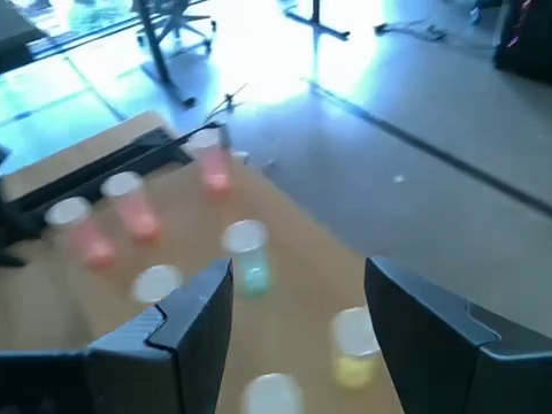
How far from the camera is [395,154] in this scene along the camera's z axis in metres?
1.881

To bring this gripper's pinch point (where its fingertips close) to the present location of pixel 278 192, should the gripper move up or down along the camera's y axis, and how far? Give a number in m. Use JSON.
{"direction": "up", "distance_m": 0.032}

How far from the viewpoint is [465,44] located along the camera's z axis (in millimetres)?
2605

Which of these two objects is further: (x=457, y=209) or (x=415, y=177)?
(x=415, y=177)

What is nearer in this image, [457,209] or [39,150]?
[457,209]

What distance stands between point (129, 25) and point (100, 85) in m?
0.970

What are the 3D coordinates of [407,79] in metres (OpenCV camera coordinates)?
(0.832, -0.804, 2.362)

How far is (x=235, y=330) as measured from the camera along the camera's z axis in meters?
0.268

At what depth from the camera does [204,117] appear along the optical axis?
2.269m

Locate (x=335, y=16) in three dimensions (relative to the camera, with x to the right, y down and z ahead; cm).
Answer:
(49.7, -160.1, 312.6)

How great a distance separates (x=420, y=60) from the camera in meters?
2.517

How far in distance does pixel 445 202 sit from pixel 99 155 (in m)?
1.433

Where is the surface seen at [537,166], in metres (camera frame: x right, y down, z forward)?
(1.215, -0.190, 1.736)

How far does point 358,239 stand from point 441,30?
2.119 metres

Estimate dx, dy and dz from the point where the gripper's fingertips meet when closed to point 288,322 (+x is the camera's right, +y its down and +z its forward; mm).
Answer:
(0, 65, 160)

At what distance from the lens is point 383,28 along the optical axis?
2911 millimetres

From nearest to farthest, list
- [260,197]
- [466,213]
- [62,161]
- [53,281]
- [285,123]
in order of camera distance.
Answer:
[260,197] → [53,281] → [62,161] → [466,213] → [285,123]

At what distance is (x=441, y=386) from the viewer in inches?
2.77

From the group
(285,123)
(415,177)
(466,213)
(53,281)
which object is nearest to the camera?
(53,281)

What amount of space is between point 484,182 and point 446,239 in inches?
15.97

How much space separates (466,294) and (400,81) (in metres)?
1.520

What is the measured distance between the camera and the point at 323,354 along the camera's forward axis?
253 millimetres

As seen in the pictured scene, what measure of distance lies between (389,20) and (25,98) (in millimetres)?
2852

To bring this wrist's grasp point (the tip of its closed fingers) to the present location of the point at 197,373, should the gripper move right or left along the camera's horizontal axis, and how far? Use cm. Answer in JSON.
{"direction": "left", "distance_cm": 2.3}

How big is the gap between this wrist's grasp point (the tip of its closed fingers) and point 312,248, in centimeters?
20.6

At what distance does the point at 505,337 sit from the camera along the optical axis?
0.063 m

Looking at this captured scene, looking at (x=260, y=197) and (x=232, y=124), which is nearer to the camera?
(x=260, y=197)
